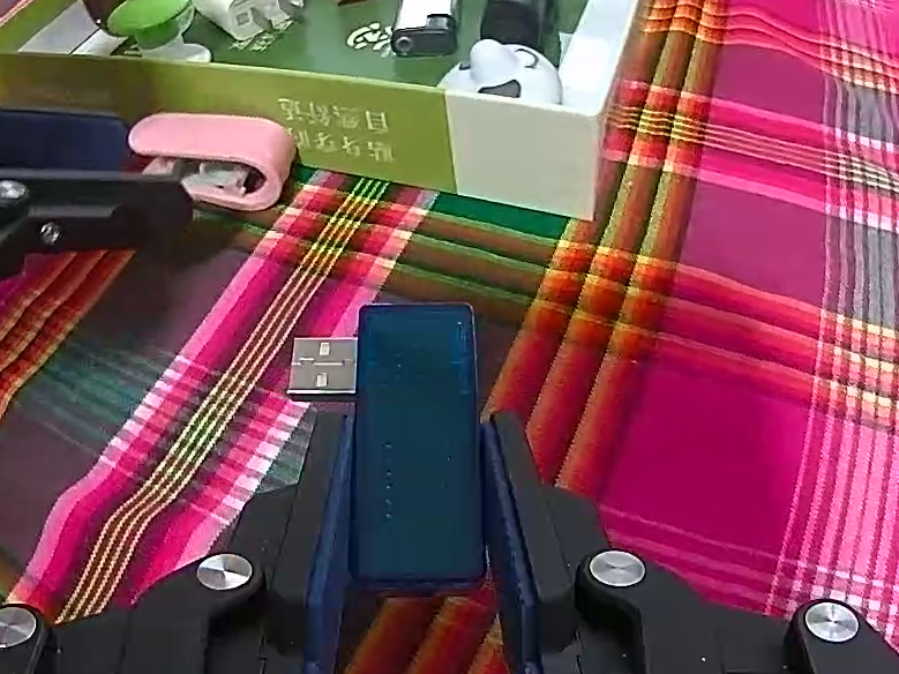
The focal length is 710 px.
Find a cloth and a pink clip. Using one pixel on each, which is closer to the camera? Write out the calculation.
Cloth: at (866, 338), depth ~ 14.4 cm
Pink clip: at (180, 141), depth ~ 19.4 cm
Compare the depths: 14.4 < 19.4
Answer: cloth
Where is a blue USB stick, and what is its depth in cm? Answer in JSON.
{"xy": [417, 510], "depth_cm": 10.8}
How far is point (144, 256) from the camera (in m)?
0.194
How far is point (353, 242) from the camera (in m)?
0.186
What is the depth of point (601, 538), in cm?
8.5
